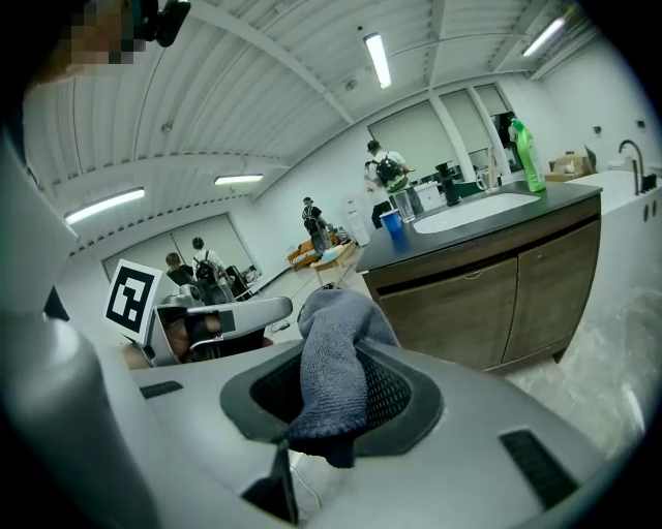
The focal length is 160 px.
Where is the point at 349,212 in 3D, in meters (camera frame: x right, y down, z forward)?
(0.399, -1.222, 3.565)

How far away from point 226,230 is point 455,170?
595.7 centimetres

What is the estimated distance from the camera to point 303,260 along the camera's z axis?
13.786 ft

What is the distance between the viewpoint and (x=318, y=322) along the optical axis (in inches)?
3.66

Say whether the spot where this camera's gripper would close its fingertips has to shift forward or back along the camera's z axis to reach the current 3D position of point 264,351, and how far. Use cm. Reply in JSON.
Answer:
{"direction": "back", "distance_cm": 3.5}

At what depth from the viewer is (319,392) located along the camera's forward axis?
65mm

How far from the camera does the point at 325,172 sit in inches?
140.68

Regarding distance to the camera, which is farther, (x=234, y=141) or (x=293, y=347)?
(x=234, y=141)

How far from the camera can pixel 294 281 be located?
11.769 feet

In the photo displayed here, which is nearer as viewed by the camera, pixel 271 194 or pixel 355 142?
pixel 355 142

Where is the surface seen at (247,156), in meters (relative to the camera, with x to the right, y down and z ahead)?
(-1.696, -2.168, 2.555)

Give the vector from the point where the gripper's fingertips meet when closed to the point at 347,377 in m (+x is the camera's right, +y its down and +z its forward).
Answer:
(0.015, 0.006, -0.036)

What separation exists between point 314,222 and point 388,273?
9.818ft

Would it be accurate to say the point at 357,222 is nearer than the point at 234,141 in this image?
No

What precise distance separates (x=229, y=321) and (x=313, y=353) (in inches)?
3.80

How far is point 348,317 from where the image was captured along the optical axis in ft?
0.317

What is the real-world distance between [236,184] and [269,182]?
98.9 centimetres

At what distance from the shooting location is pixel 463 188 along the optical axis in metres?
2.132

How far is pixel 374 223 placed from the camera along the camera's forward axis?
3.472 metres

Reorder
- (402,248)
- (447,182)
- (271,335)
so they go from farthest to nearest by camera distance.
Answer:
(271,335), (447,182), (402,248)

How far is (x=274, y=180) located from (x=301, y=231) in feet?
5.585

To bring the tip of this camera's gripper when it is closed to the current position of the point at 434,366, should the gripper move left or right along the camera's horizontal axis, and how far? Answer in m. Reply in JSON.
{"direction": "right", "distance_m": 0.053}

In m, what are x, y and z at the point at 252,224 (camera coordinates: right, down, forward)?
(-2.472, -1.233, 4.504)

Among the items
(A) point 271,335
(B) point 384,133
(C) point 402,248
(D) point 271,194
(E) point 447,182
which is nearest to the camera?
(C) point 402,248

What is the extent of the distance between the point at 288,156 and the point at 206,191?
2160 millimetres

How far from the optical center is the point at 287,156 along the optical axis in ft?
11.178

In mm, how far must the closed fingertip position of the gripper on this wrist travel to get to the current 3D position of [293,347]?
32
